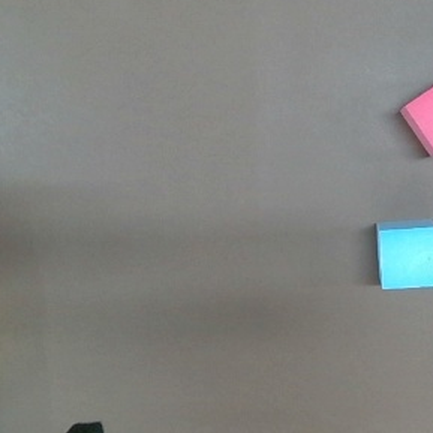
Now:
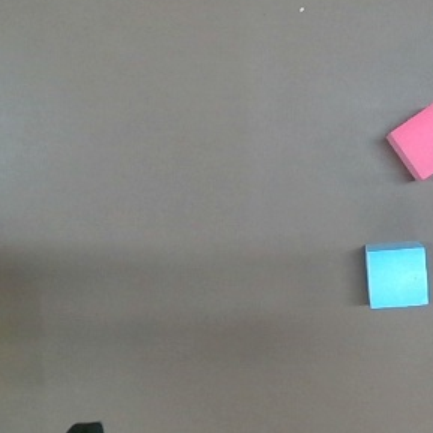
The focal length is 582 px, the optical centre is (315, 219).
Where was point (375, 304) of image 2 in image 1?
[386, 285]
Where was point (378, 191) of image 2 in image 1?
[391, 167]
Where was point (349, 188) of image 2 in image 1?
[361, 163]
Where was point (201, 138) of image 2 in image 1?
[207, 110]
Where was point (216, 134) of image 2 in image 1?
[222, 106]
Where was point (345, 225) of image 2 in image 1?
[356, 202]
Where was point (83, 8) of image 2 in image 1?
out of view
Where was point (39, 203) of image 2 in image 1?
[40, 176]
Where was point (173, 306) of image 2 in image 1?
[177, 284]
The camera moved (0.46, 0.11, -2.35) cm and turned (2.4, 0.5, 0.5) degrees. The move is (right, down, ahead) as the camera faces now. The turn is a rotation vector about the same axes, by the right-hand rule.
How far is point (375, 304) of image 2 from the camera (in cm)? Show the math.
Match in image 1: (386, 285)
Lens distortion: small
Corrected for the turn = (386, 285) rotated by (-2.4, -0.5, -0.5) degrees = (382, 309)
Disparity in x = 382 - 375 = 7 px, too small to triangulate
Depth ~ 59.8 cm
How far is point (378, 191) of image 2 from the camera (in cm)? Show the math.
Match in image 1: (391, 167)
Lens distortion: small
Corrected for the turn = (391, 167) rotated by (-2.4, -0.5, -0.5) degrees = (385, 191)
Disparity in x = 385 - 378 = 7 px, too small to triangulate
Depth ~ 64.6 cm
